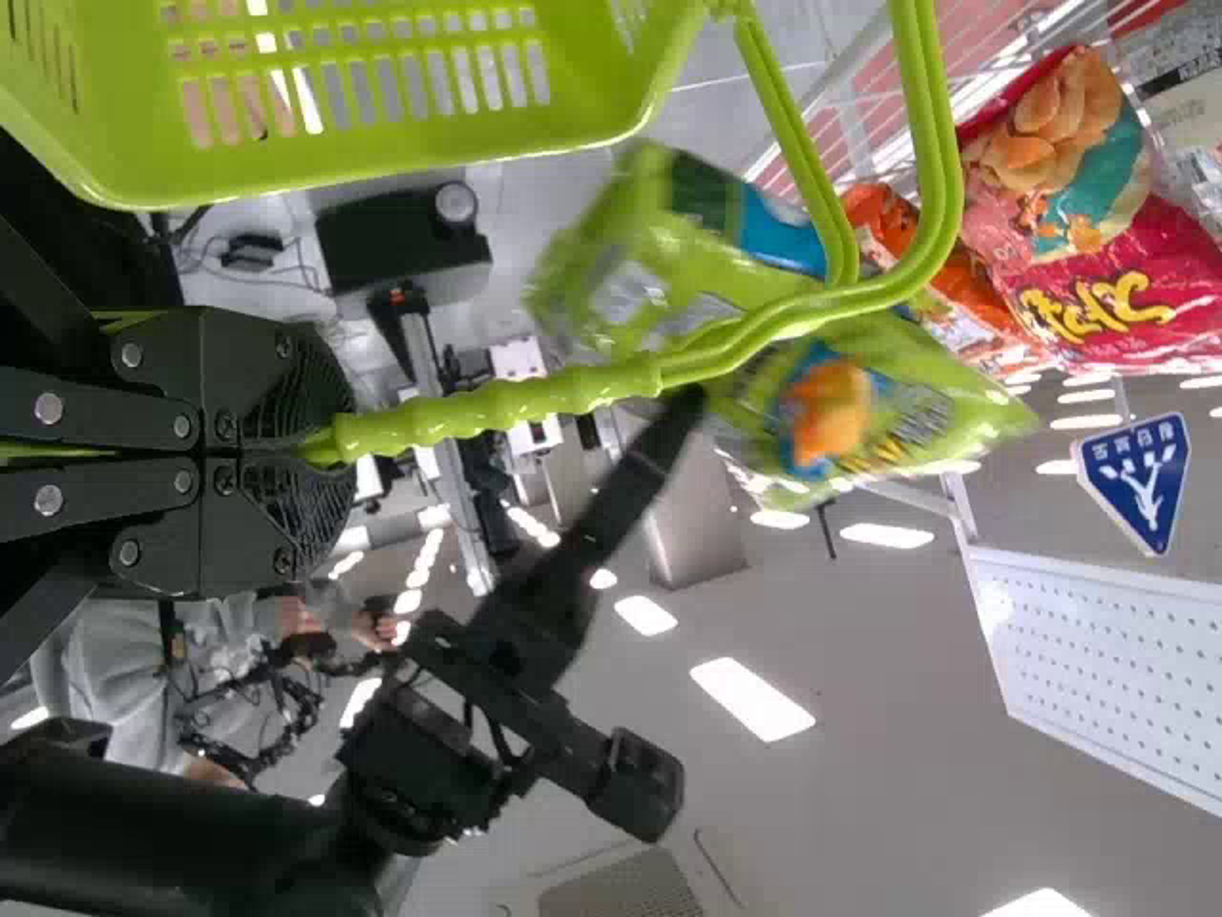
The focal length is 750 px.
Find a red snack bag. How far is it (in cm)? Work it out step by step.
Location: (1100, 266)
Endpoints: (1000, 93), (1165, 367)
Apparent size = √((1165 - 1000)² + (367 - 93)²) = 320 px
Real size ≈ 20.7 cm
Distance from the camera = focal length × real size / apparent size = 750 × 20.7 / 320 = 48.5 cm
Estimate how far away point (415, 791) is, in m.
0.411
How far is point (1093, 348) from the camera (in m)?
0.503
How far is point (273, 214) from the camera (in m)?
2.620
